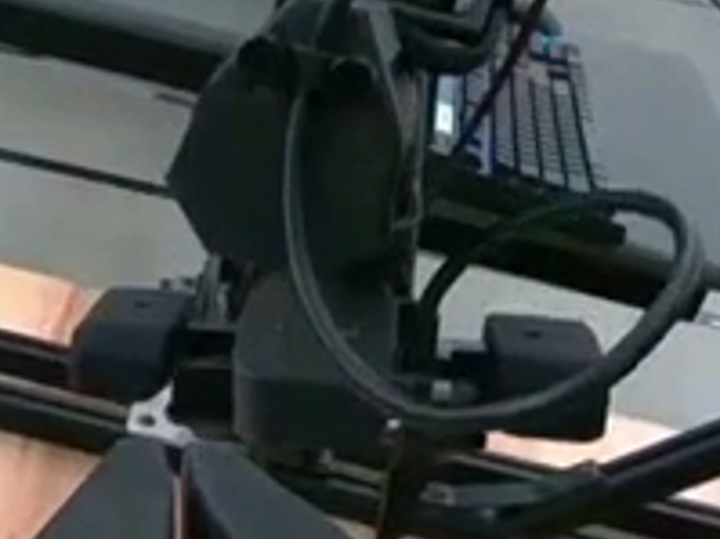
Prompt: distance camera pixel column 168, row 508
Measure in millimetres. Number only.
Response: 89

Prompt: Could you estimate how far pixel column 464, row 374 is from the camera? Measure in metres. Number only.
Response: 0.426

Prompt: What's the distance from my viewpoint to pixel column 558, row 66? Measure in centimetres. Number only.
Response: 121.8

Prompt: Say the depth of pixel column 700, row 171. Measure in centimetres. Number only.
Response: 110.4

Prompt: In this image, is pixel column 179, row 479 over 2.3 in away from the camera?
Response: Yes.

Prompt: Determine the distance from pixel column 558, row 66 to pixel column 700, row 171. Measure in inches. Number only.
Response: 7.4

